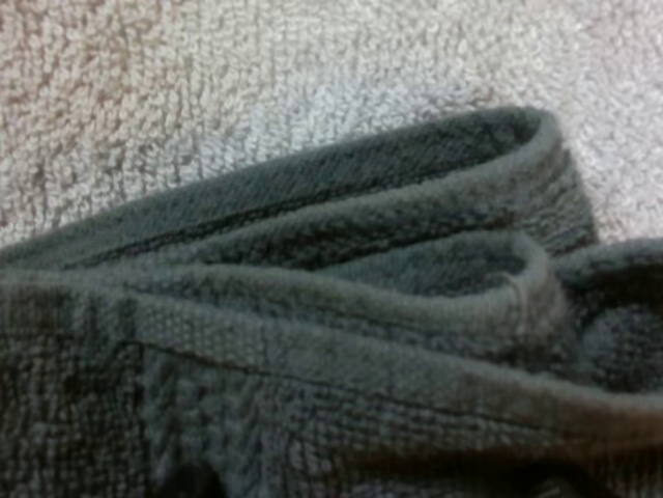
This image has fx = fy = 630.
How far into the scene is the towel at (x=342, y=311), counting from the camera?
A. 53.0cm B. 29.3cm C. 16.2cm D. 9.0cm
D
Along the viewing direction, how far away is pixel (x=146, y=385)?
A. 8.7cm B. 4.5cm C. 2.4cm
A
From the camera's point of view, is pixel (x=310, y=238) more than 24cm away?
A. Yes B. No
B
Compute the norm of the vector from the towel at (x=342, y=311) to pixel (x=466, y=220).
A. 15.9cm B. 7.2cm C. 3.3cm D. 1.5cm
C
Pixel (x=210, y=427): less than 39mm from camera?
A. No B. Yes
A
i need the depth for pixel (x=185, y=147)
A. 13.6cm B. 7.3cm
A
